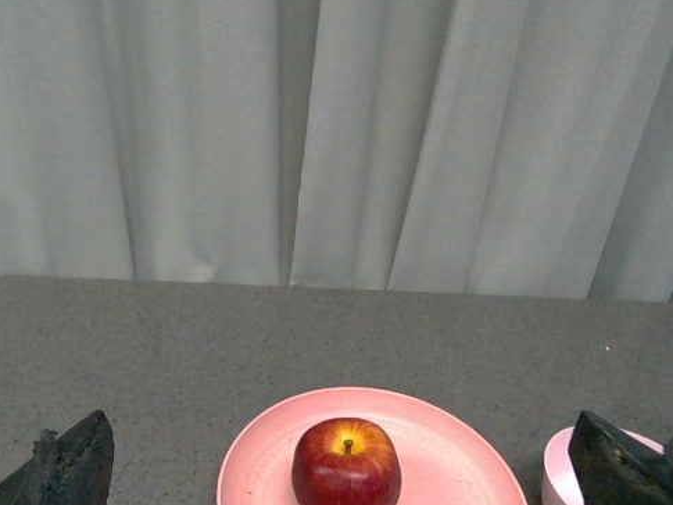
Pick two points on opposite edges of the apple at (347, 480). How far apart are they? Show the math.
Actual span ≈ 7.4 cm
Opposite edges: (292, 480), (400, 480)
Apparent span = 400 − 292 = 108 px
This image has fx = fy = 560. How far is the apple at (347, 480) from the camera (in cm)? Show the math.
Distance from the camera = focal length × actual span ÷ apparent span = 560 × 7.4 ÷ 108 = 38.4 cm
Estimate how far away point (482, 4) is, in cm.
53.4
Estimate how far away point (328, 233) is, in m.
0.676
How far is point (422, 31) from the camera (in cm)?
56.4
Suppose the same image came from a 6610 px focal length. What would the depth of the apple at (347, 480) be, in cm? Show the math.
Distance from the camera = focal length × actual span ÷ apparent span = 6610 × 7.4 ÷ 108 = 452.9 cm
